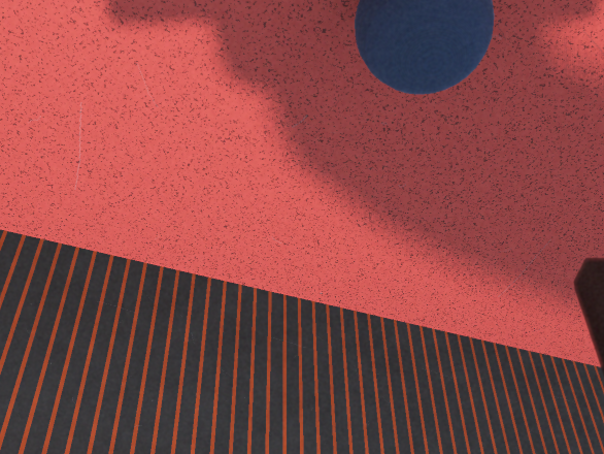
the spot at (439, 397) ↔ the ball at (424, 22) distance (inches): 25.7
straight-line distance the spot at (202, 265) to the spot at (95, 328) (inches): 12.2
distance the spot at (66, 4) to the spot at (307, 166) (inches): 5.9
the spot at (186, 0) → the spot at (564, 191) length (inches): 9.6
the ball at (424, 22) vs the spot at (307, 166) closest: ball at (424, 22)
